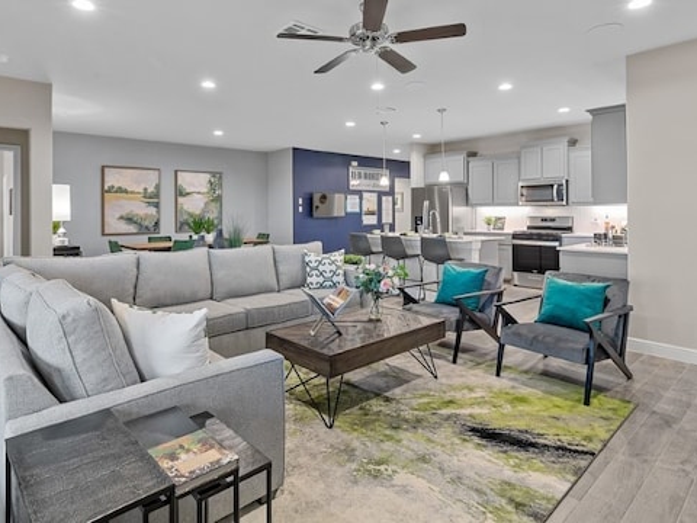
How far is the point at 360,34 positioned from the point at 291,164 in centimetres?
664

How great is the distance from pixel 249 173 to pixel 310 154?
4.50ft

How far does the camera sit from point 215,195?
937 cm

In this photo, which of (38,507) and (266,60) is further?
(266,60)

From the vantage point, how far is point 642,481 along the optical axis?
2215 mm

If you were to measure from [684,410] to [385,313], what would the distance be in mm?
2026

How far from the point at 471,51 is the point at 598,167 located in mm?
2157

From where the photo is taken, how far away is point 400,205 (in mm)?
12143

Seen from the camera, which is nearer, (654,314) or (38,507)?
(38,507)

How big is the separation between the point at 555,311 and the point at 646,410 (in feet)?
2.84

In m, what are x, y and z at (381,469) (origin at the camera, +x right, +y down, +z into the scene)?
(0.16, 1.02, 2.27)

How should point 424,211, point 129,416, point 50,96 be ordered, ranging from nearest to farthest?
point 129,416, point 50,96, point 424,211

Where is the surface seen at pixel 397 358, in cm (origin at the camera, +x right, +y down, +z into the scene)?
(41, 83, 397)

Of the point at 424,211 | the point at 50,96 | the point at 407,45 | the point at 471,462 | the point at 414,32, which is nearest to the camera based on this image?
the point at 471,462

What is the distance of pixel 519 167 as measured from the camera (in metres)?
7.86

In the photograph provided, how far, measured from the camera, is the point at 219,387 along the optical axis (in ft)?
5.67

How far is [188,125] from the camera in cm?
715

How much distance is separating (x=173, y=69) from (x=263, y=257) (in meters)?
2.04

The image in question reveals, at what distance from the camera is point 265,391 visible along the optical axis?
6.17 ft

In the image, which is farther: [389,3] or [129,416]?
[389,3]

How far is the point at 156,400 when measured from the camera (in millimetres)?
1547

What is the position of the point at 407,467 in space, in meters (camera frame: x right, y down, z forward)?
(0.29, 1.02, 2.30)

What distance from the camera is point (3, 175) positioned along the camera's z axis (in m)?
8.87
